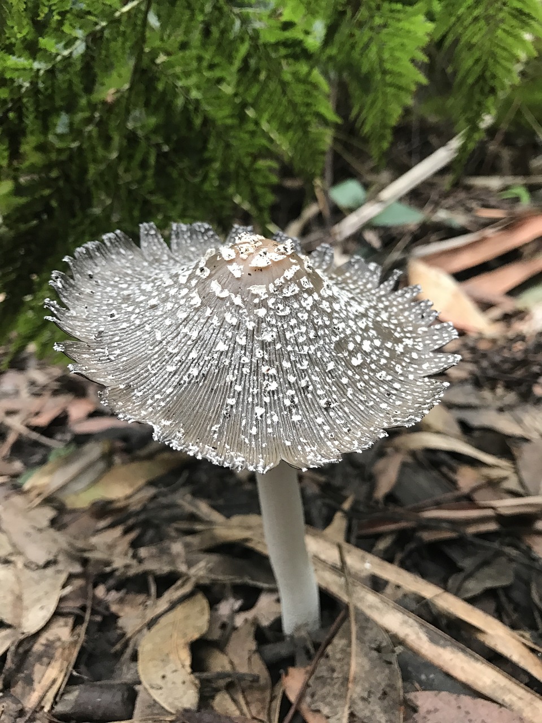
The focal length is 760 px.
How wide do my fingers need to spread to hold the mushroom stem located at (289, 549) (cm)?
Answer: 0.7 centimeters
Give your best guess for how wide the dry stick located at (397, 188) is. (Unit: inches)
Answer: 0.2 inches
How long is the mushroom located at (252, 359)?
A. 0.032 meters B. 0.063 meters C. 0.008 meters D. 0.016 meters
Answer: B
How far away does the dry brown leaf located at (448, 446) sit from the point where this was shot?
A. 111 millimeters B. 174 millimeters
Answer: B
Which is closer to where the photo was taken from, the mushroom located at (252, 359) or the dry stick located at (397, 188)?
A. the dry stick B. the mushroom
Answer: B
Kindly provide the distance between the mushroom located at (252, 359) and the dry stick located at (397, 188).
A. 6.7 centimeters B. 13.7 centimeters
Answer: B
